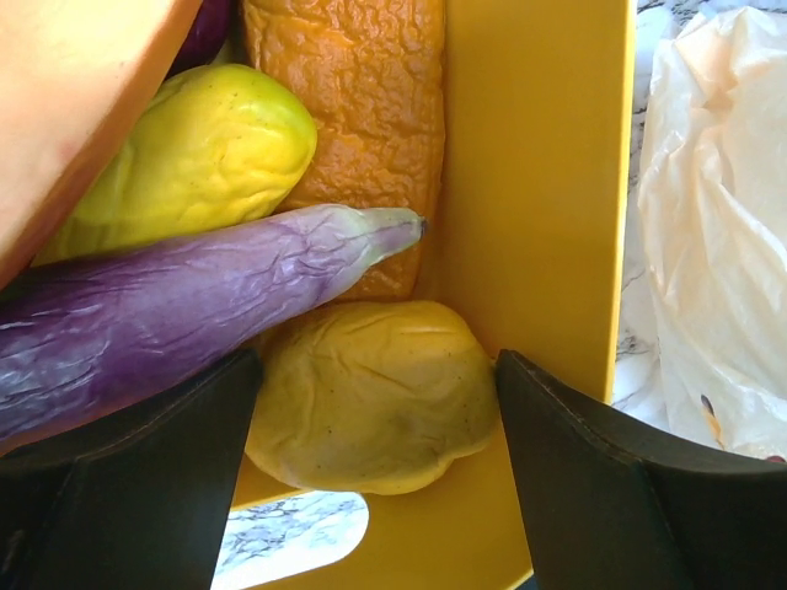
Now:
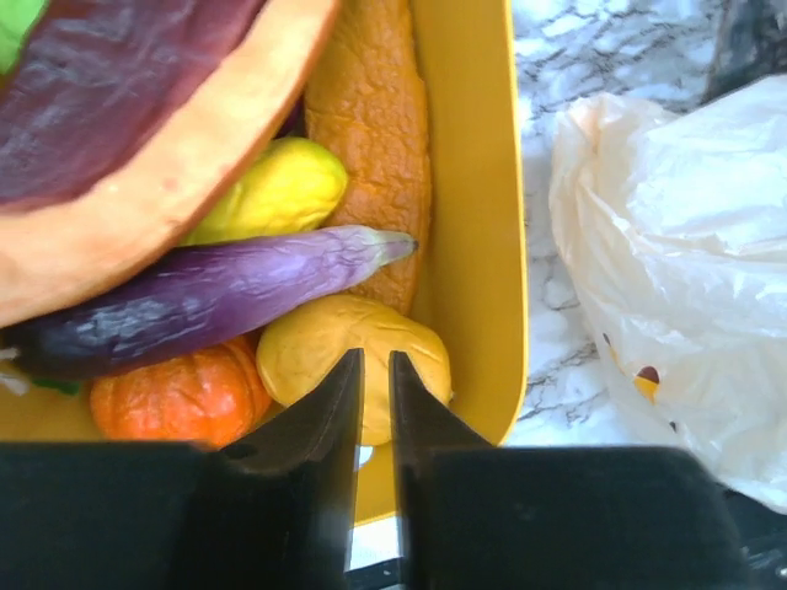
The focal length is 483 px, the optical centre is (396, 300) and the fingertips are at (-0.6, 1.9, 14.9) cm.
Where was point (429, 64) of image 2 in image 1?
out of view
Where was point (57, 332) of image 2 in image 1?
out of view
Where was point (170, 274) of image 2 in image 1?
[10, 326]
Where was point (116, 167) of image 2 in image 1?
out of view
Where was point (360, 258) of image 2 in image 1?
[336, 262]
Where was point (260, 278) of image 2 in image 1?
[165, 317]
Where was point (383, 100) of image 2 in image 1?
out of view
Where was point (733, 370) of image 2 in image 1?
out of view
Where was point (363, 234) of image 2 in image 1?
[338, 221]
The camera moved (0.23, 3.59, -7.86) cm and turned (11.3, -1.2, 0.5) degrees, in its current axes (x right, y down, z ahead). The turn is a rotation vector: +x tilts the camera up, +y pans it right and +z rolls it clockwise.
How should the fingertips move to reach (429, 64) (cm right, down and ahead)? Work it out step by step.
Match in image 1: out of view, so can't triangulate
Depth by eye ≈ 22.2 cm
Right of the camera ≈ 1.5 cm
Down from the camera ≈ -11.0 cm
From the fingertips = (right, down, depth) - fingertips = (1.5, -11.0, 22.2) - (-0.6, 1.9, 14.9) = (2.1, -12.9, 7.3) cm
Between the fingers? no
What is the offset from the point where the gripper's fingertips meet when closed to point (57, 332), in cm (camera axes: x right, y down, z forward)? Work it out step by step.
Match in image 1: out of view, so can't triangulate
Depth by eye ≈ 17.2 cm
Right of the camera ≈ -12.3 cm
Down from the camera ≈ 1.1 cm
From the fingertips = (right, down, depth) - fingertips = (-12.3, 1.1, 17.2) - (-0.6, 1.9, 14.9) = (-11.7, -0.8, 2.3) cm
Between the fingers? no
